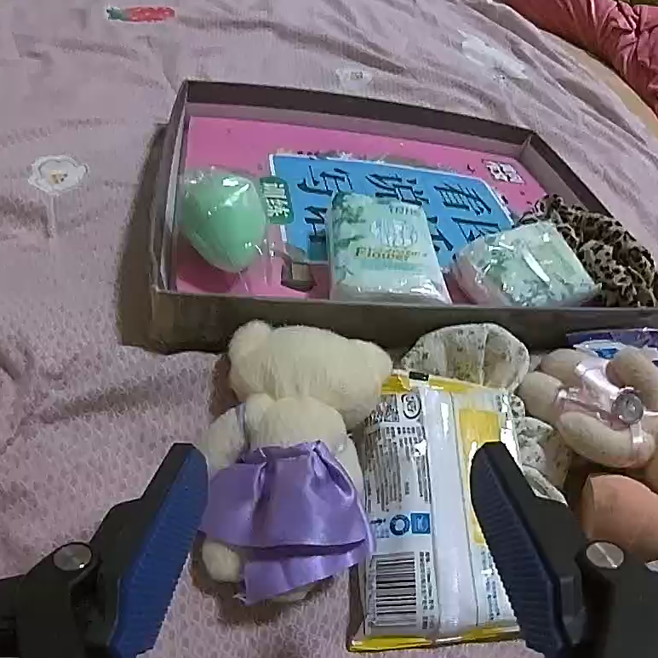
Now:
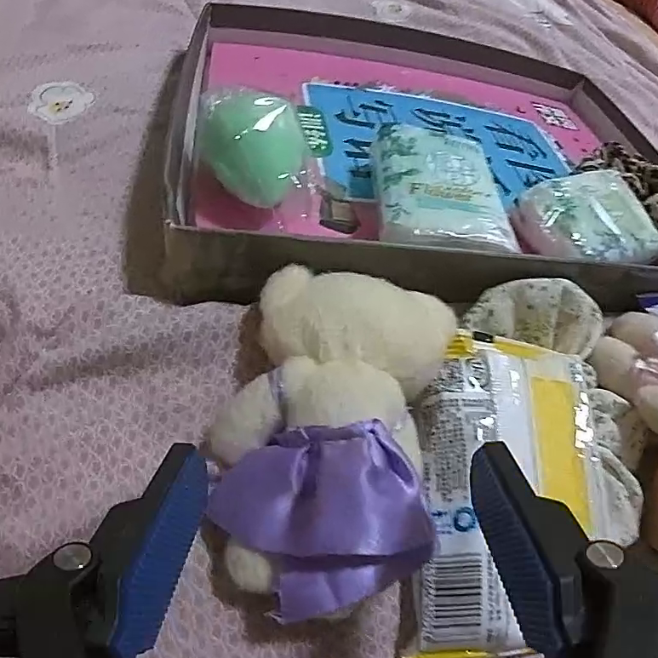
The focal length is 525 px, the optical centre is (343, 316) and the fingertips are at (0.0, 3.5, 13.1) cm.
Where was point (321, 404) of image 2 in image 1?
[276, 432]
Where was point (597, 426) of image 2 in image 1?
[523, 449]
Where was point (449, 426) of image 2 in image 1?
[386, 449]
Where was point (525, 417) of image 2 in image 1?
[453, 442]
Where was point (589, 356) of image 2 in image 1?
[517, 389]
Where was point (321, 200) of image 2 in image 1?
[282, 263]
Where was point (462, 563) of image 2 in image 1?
[398, 561]
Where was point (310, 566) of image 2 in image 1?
[268, 556]
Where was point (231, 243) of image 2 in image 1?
[205, 304]
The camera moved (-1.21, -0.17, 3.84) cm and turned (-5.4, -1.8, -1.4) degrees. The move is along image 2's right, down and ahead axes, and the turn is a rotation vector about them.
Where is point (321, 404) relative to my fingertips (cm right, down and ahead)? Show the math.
Match in image 1: (276, 432)
Lens distortion: too large to triangulate
Estimated depth: about 13.9 cm
Right of the camera = (x - centre x) * depth / focal length = (321 - 343) * 13.9 / 525 = -0.6 cm
Down from the camera = (y - centre y) * depth / focal length = (404 - 316) * 13.9 / 525 = 2.3 cm
Offset = (right, down, depth) - fingertips = (-0.6, 2.3, 13.9) - (0.0, 3.5, 13.1) = (-0.6, -1.2, 0.8) cm
Between the fingers? maybe
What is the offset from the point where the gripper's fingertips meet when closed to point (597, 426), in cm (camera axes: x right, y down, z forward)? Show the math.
Match in image 1: (523, 449)
Lens distortion: too large to triangulate
Estimated depth: about 17.9 cm
Right of the camera: about 9.7 cm
Down from the camera: about 4.2 cm
Offset = (right, down, depth) - fingertips = (9.7, 4.2, 17.9) - (0.0, 3.5, 13.1) = (9.7, 0.7, 4.8) cm
Between the fingers? no
